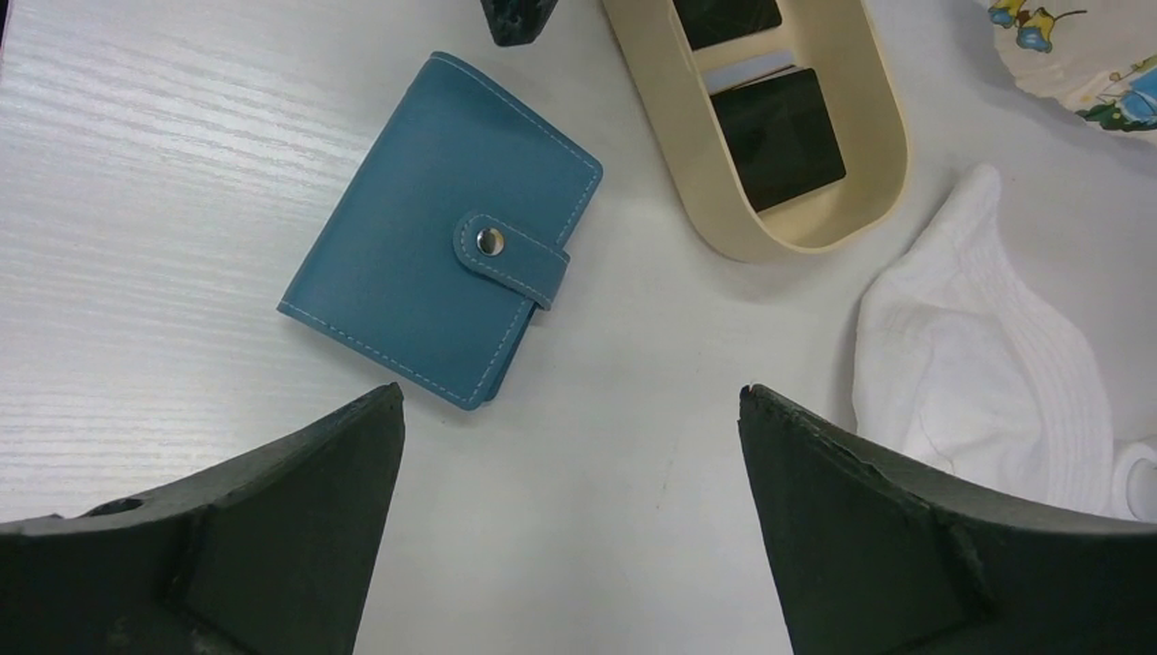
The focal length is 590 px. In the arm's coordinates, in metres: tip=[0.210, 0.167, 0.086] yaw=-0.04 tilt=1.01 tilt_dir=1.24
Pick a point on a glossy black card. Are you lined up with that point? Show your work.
Glossy black card: at (772, 112)
Going straight down, the gripper lands at: (499, 387)
Error right in the image ≈ 0.127 m
Error up in the image ≈ 0.120 m
Image right, in the arm's axes = (cos(yaw), sin(yaw)) = (cos(-0.04), sin(-0.04)) = (0.999, -0.040)
Image up, in the arm's axes = (-sin(yaw), cos(yaw)) = (0.040, 0.999)
Move = error right × image right + error up × image up = 0.127 × (0.999, -0.040) + 0.120 × (0.040, 0.999) = (0.132, 0.115) m
New position = tip + move = (0.210, 0.167) + (0.132, 0.115) = (0.342, 0.282) m
Length of the move = √(0.132² + 0.115²) = 0.175 m
Lined up (within 0.02 m)? 0.175 ≥ 0.02, so no
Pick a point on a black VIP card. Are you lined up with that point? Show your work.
Black VIP card: at (716, 30)
Going straight down, the gripper lands at: (499, 387)
Error right in the image ≈ 0.105 m
Error up in the image ≈ 0.158 m
Image right, in the arm's axes = (cos(yaw), sin(yaw)) = (cos(-0.04), sin(-0.04)) = (0.999, -0.040)
Image up, in the arm's axes = (-sin(yaw), cos(yaw)) = (0.040, 0.999)
Move = error right × image right + error up × image up = 0.105 × (0.999, -0.040) + 0.158 × (0.040, 0.999) = (0.111, 0.154) m
New position = tip + move = (0.210, 0.167) + (0.111, 0.154) = (0.321, 0.321) m
Length of the move = √(0.111² + 0.154²) = 0.190 m
Lined up (within 0.02 m)? 0.190 ≥ 0.02, so no
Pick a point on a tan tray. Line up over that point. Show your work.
Tan tray: at (826, 33)
Going straight down, the gripper lands at: (499, 387)
Error right in the image ≈ 0.154 m
Error up in the image ≈ 0.159 m
Image right, in the arm's axes = (cos(yaw), sin(yaw)) = (cos(-0.04), sin(-0.04)) = (0.999, -0.040)
Image up, in the arm's axes = (-sin(yaw), cos(yaw)) = (0.040, 0.999)
Move = error right × image right + error up × image up = 0.154 × (0.999, -0.040) + 0.159 × (0.040, 0.999) = (0.160, 0.153) m
New position = tip + move = (0.210, 0.167) + (0.160, 0.153) = (0.370, 0.320) m
Length of the move = √(0.160² + 0.153²) = 0.221 m
Already lined up (within 0.02 m)? 0.221 ≥ 0.02, so no
